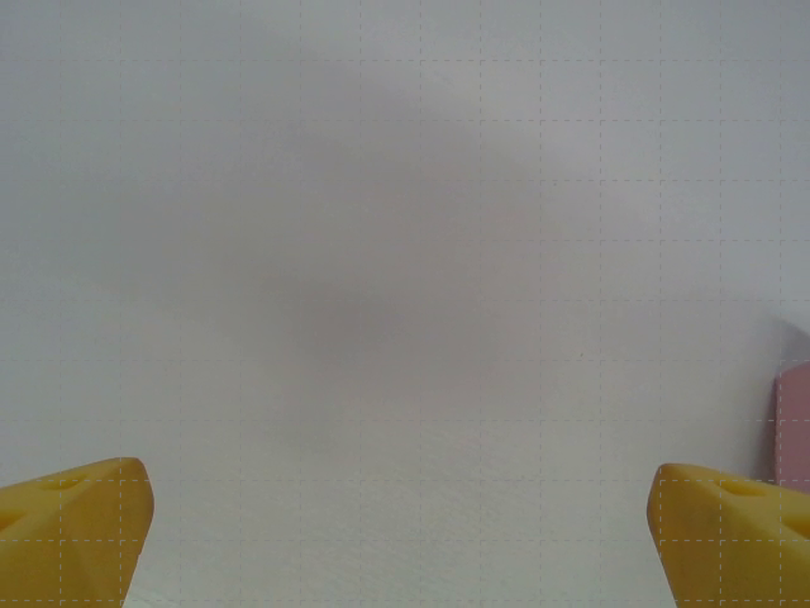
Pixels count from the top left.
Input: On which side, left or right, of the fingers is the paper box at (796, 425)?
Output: Looks like right.
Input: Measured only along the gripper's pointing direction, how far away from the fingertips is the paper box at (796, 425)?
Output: That'd be 13.9 cm.
